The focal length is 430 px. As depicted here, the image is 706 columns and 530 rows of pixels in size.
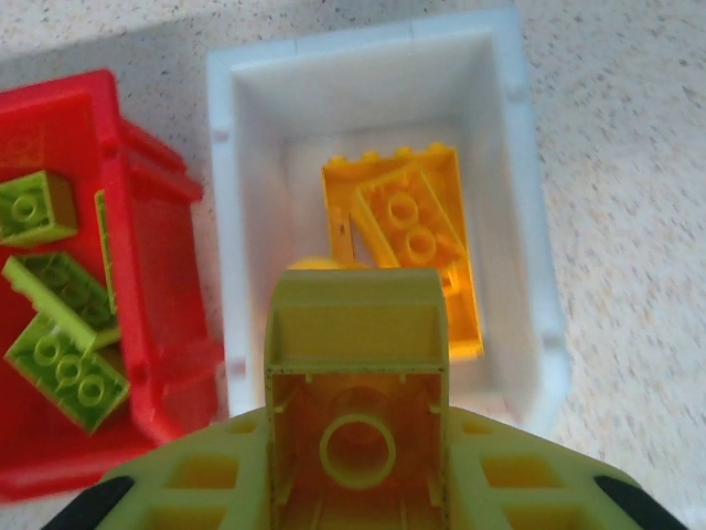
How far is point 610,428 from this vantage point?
8.52 inches

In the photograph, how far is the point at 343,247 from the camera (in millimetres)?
202

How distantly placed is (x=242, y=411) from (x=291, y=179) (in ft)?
0.428

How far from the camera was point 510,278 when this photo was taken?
0.169m

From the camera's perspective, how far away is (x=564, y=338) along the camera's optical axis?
0.486 feet

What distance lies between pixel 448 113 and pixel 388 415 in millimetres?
186

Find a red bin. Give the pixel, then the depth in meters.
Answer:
(143, 265), 0.171 meters

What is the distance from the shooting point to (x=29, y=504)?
243 mm

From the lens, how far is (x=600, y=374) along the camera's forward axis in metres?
0.219

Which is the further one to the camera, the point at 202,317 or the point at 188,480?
the point at 202,317

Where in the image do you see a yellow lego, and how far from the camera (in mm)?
(355,353), 73 mm

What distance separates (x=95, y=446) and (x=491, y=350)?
0.198 meters

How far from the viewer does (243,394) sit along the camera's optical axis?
0.157 meters

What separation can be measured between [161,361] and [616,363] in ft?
0.706

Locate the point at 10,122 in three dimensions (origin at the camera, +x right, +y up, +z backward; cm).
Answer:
(-14.7, 6.3, -18.2)

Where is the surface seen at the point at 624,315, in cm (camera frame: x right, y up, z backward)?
(13.9, -2.3, -22.0)

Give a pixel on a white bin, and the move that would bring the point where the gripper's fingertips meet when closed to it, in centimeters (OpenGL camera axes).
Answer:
(519, 210), offset (5.7, 5.6, -6.0)

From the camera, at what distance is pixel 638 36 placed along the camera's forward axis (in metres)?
0.230

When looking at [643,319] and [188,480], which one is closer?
[188,480]

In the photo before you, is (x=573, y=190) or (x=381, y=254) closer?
(x=381, y=254)
